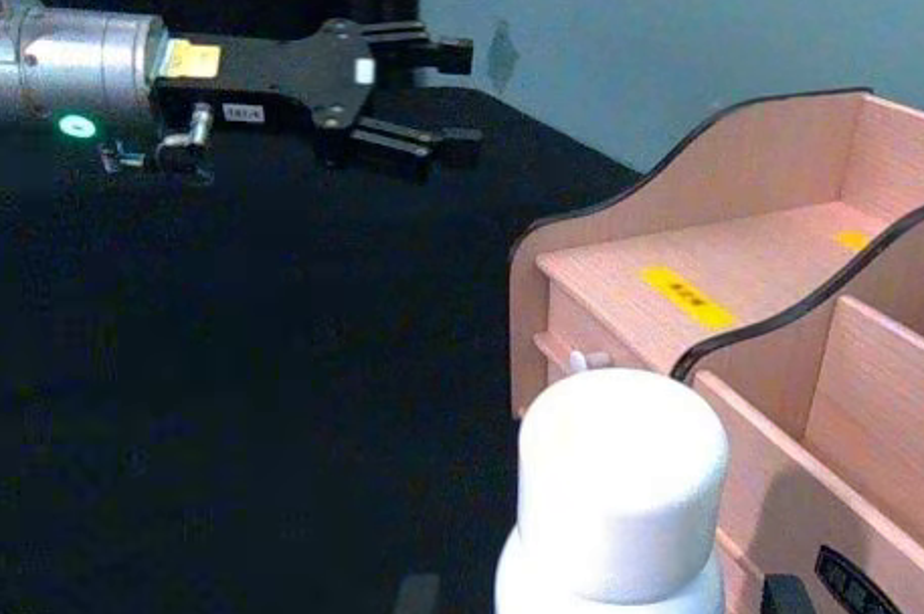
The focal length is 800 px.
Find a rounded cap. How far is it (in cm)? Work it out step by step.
Pixel: (621, 447)
Opposite edges: (619, 602), (625, 370)
Size in the image = sqrt((625 - 619)^2 + (602 - 370)^2) = 232 px
Physical size: about 3.9 cm
Distance from the camera = focal length * physical size / size in the image = 800 * 3.9 / 232 = 13.4 cm
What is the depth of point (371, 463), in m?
0.341
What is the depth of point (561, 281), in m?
0.316
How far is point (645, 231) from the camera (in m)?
0.355
